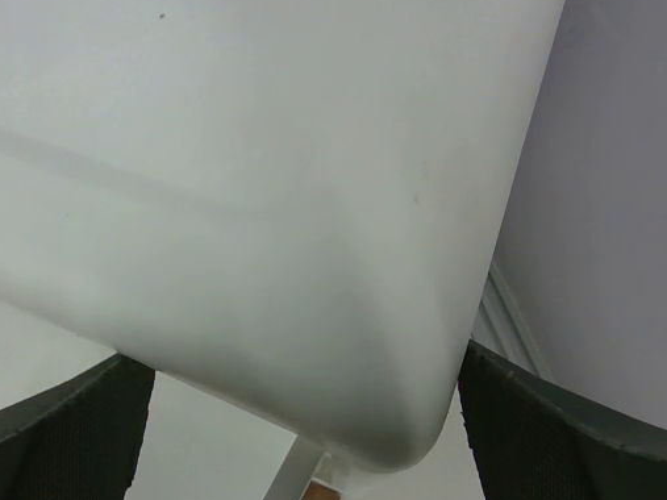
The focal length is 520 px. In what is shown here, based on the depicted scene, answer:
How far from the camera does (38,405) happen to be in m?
0.09

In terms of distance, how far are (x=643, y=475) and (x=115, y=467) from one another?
0.336 feet

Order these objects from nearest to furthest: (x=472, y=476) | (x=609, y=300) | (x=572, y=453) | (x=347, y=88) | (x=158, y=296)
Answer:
1. (x=572, y=453)
2. (x=158, y=296)
3. (x=347, y=88)
4. (x=609, y=300)
5. (x=472, y=476)

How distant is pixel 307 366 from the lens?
12.2 centimetres

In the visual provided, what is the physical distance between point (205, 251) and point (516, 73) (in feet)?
0.34

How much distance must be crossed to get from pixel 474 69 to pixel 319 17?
4.7 cm

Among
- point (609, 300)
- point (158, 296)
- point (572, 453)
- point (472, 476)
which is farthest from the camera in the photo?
point (472, 476)

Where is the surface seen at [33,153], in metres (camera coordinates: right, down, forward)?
(-0.078, -0.025, 0.131)

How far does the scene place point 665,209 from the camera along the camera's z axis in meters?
0.38

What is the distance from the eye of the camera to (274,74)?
14.3 centimetres

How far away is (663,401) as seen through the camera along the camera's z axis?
0.43m

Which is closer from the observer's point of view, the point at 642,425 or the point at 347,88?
the point at 642,425

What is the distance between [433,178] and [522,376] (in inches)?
2.18

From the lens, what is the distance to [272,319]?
123 mm

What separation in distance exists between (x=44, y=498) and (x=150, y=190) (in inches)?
2.90

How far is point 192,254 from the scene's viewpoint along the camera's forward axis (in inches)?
4.86

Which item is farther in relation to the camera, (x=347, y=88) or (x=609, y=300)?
(x=609, y=300)

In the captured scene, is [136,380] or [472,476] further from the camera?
[472,476]

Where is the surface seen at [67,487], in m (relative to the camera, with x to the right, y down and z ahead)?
(-0.049, 0.044, 0.090)

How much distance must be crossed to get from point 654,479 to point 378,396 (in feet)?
0.21

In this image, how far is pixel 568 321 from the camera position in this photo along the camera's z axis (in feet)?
1.77

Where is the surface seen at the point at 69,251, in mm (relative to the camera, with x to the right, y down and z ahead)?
(-64, 0, 120)

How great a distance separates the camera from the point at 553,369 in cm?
59.6
